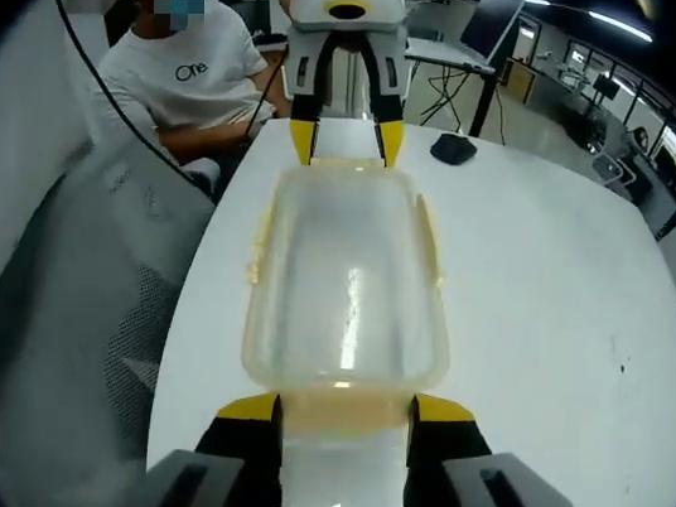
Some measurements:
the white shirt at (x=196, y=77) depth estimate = 483 millimetres
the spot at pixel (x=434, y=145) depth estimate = 417 millimetres
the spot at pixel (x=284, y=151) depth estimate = 404 millimetres
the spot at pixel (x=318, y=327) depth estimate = 191 millimetres
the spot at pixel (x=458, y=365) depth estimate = 217 millimetres
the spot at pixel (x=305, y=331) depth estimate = 190 millimetres
